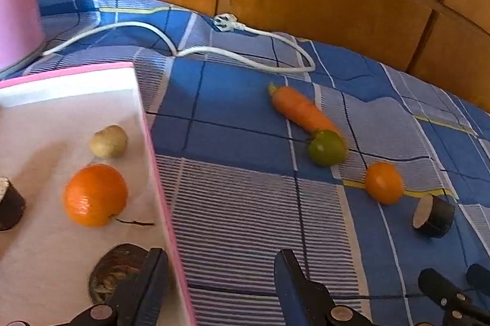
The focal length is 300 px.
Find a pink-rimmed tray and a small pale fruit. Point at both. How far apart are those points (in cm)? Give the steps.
Pink-rimmed tray: pixel (28, 130), depth ≈ 22.6 cm
Small pale fruit: pixel (108, 143), depth ≈ 20.5 cm
Offset across the image ≈ 9.4 cm
Depth offset = 22.6 − 20.5 = 2.1 cm
Straight-line distance = √(offset across the image² + depth offset²) = √(9.4² + 2.1²) = 9.6 cm
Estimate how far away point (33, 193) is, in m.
0.19
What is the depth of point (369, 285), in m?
0.18
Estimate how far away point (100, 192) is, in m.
0.16
